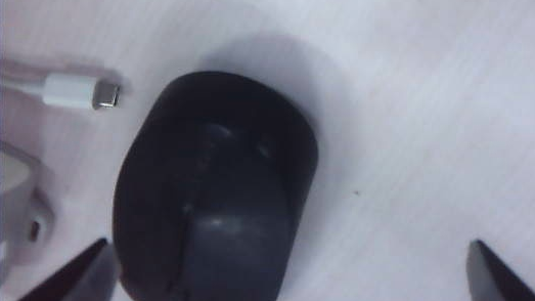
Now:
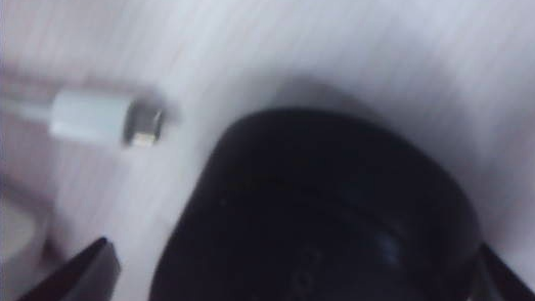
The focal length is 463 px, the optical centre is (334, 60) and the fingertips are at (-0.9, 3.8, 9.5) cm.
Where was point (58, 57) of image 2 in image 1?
[48, 52]
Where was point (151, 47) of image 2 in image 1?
[112, 44]
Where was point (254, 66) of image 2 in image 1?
[179, 52]
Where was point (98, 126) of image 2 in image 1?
[77, 95]
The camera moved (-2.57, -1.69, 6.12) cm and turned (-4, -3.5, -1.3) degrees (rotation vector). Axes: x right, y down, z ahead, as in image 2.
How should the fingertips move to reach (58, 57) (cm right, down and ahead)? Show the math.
Match in image 1: (48, 52)
Lens distortion: small
Corrected for the turn = (48, 52) rotated by (4, 3.5, 1.3) degrees = (85, 14)
Disparity in y = 14 - 57 = -43 px
Pixels from centre = 14 - 60 = -46 px
Depth = (focal length * move down - pixels from centre * move ahead) / disparity = (463 * (-1.69) - (-46) * 6.12) / (-43) = (-782.47 - (-281.52)) / (-43) = -500.95 / (-43) = 11.7 cm
Right of the camera = (x - centre x) * depth / focal length = (58 - 334) * 11.7 / 463 = -7.0 cm
Down from the camera = (y - centre y) * depth / focal length = (57 - 60) * 11.7 / 463 = -0.1 cm
Offset = (right, down, depth) - fingertips = (-7.0, -0.1, 11.7) - (-0.9, 3.8, 9.5) = (-6.1, -3.9, 2.2) cm
Between the fingers? no
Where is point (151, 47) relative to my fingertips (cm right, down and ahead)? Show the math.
Match in image 1: (112, 44)
Lens distortion: small
Corrected for the turn = (112, 44) rotated by (4, 3.5, 1.3) degrees = (146, 8)
Disparity in y = 8 - 47 = -39 px
Pixels from centre = 8 - 60 = -52 px
Depth = (focal length * move down - pixels from centre * move ahead) / disparity = (463 * (-1.69) - (-52) * 6.12) / (-39) = (-782.47 - (-318.24)) / (-39) = -464.23 / (-39) = 11.9 cm
Right of the camera = (x - centre x) * depth / focal length = (151 - 334) * 11.9 / 463 = -4.7 cm
Down from the camera = (y - centre y) * depth / focal length = (47 - 60) * 11.9 / 463 = -0.3 cm
Offset = (right, down, depth) - fingertips = (-4.7, -0.3, 11.9) - (-0.9, 3.8, 9.5) = (-3.8, -4.1, 2.4) cm
Between the fingers? no
